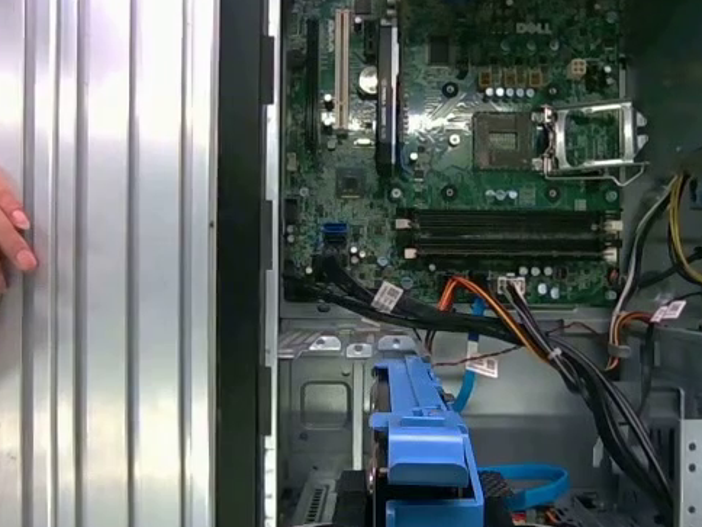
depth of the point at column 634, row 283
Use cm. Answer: ~40.1cm.
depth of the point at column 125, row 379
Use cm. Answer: ~43.9cm.
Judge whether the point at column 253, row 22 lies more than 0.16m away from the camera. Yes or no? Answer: Yes.
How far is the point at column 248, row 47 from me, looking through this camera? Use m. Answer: ~0.264m.
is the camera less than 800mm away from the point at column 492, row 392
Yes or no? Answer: Yes.
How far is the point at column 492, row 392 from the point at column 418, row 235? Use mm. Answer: ~133mm.
